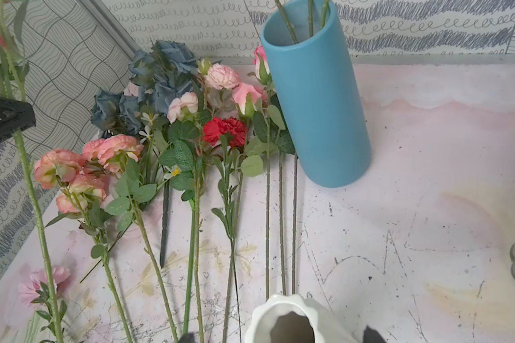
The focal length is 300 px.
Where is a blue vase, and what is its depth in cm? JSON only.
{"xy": [310, 66], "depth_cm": 26.4}
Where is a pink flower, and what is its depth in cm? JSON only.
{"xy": [221, 77], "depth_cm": 50.1}
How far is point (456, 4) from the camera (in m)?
0.415
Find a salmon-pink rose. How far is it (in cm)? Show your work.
Location: (57, 167)
Endpoints: (53, 150), (63, 182)
Span in pixels = √((63 − 53)² + (182 − 150)²) = 34 px
Actual span ≈ 5.5 cm
Depth = focal length × actual span / span in pixels = 300 × 5.5 / 34 = 48.5 cm
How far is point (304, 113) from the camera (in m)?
0.307
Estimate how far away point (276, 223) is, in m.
0.427
